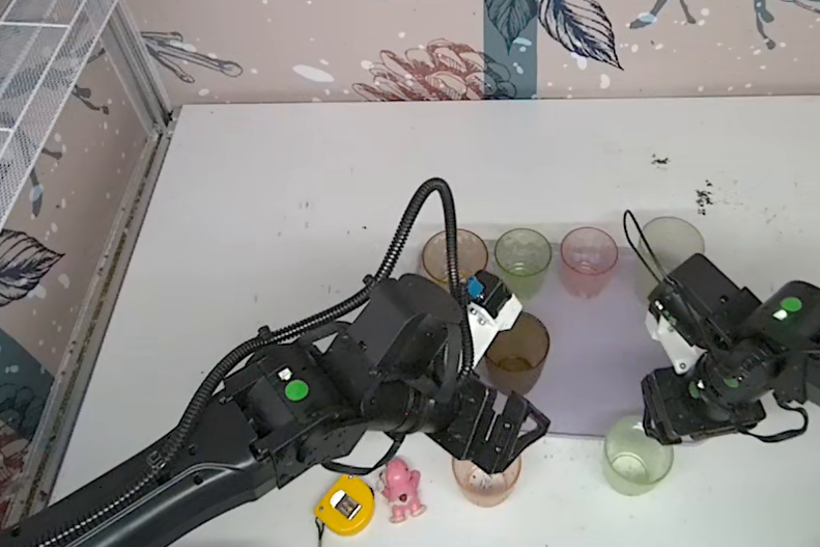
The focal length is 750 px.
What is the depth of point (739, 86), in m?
1.258
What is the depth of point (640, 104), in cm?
125.3
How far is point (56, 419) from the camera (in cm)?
95.4
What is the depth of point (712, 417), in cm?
69.6
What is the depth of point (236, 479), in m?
0.468
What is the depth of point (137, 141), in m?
1.241
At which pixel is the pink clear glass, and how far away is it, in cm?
(589, 258), 103.4 cm
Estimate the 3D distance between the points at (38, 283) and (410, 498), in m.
0.547
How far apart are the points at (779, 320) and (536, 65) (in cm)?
71.9
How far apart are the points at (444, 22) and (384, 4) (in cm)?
9.3
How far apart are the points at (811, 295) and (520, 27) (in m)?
0.686
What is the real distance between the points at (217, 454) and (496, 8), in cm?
81.4
